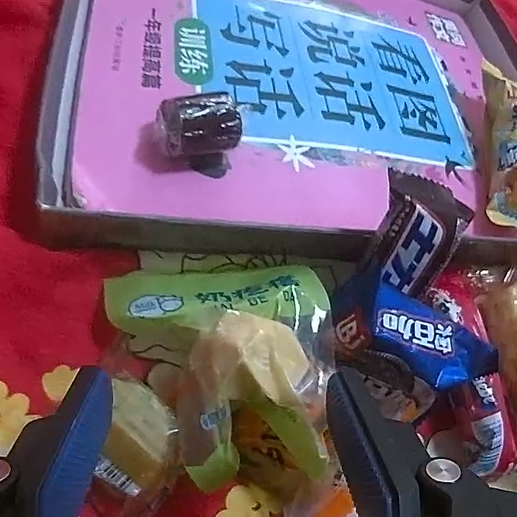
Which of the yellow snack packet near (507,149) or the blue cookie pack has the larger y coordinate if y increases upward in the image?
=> the yellow snack packet
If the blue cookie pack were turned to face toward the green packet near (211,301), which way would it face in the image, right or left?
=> left
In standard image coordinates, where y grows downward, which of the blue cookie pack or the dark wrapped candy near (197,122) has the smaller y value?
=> the dark wrapped candy
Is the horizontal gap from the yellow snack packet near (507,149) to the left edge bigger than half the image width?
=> yes
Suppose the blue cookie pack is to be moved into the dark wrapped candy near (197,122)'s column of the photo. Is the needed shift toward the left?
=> yes
